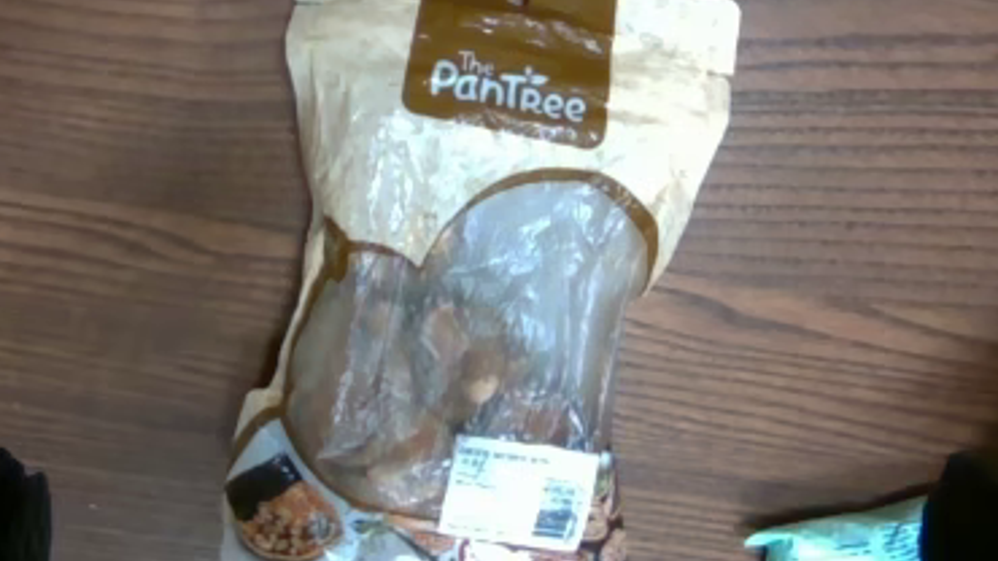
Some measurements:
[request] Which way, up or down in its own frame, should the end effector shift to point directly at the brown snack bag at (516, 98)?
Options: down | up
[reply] down
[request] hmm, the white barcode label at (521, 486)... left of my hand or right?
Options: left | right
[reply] right
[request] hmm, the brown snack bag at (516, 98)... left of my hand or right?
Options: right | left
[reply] right
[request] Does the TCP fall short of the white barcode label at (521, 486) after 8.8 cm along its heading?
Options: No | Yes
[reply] Yes
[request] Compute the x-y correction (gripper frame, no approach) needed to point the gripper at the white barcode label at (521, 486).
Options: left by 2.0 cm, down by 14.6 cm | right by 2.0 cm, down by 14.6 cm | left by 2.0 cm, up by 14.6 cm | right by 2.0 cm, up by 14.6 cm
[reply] right by 2.0 cm, down by 14.6 cm
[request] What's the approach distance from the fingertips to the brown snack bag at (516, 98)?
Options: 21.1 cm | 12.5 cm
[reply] 21.1 cm
